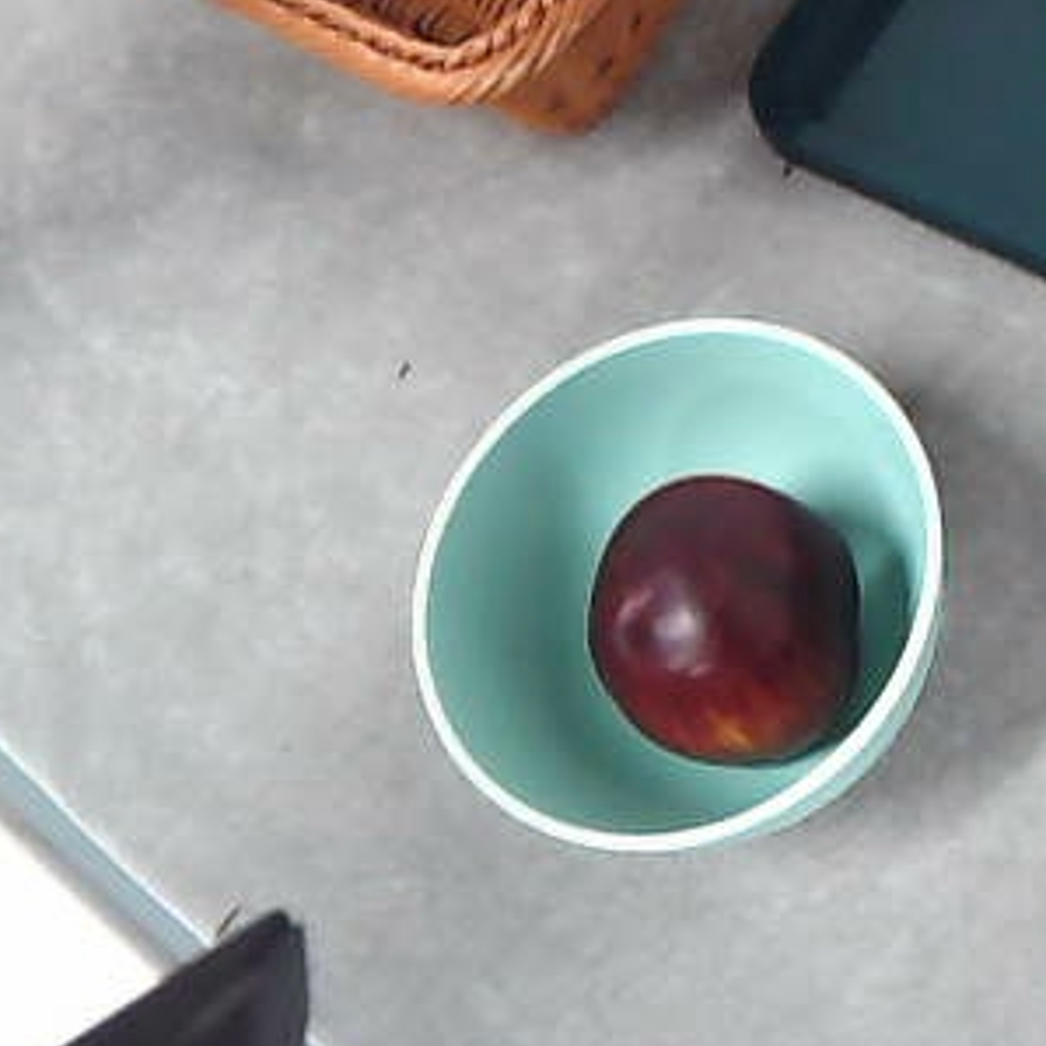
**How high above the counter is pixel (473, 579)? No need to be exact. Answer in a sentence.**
Pixel (473, 579) is 5 cm above the counter.

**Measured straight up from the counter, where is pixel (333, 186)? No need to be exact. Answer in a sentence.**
Relative to the counter, the height of pixel (333, 186) is 0 cm.

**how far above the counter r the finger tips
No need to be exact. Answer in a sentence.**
The fingertips are 22 cm off the counter.

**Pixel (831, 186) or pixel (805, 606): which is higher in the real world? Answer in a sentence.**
The one that's higher is pixel (805, 606).

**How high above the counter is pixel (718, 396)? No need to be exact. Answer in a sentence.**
Measured up from the counter, pixel (718, 396) is at 4 cm.

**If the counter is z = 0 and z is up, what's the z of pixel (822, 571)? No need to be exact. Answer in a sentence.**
Measured up from the counter, pixel (822, 571) is at 4 cm.

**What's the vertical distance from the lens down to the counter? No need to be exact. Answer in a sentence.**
The camera is 34 cm above the counter.

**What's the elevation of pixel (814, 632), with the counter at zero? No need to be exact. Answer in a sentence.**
Pixel (814, 632) is 4 cm above the counter.

